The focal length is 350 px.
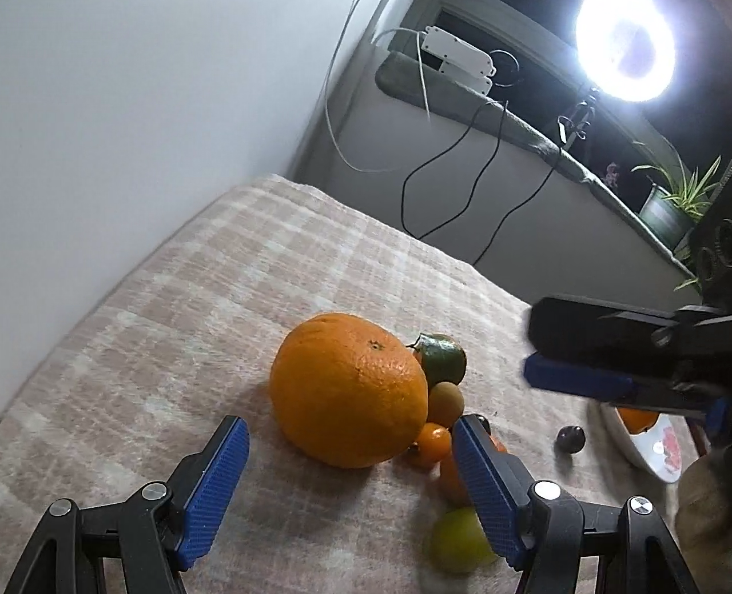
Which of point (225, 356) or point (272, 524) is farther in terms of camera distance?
point (225, 356)

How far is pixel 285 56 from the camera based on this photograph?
27.7 cm

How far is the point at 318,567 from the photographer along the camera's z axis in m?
0.110

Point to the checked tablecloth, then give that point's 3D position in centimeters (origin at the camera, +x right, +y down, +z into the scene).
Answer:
(242, 268), at (-8.4, -2.1, 23.0)

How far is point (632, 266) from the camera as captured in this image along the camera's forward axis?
0.618 meters

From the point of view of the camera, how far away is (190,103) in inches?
7.17

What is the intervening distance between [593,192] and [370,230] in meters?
0.504

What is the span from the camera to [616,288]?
0.653 metres

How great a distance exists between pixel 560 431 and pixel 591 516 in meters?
0.213

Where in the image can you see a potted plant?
[671, 205]

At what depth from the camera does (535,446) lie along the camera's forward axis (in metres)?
0.221

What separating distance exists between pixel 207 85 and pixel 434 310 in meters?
0.248

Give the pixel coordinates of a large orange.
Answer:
(347,388)

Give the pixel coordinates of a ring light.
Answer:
(625, 48)

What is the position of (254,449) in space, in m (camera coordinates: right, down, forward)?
(-0.050, 0.067, 0.140)

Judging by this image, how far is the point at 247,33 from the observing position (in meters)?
0.192

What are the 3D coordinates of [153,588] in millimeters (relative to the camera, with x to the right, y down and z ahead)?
(-38, 52, 38)

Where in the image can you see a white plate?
(643, 453)

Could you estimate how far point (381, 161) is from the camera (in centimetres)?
59.6

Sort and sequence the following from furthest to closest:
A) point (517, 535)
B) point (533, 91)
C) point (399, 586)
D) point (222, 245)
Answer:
1. point (533, 91)
2. point (222, 245)
3. point (399, 586)
4. point (517, 535)

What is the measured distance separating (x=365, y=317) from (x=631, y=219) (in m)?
0.668

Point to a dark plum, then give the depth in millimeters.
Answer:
(571,438), 223 millimeters

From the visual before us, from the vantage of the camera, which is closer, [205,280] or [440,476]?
[440,476]
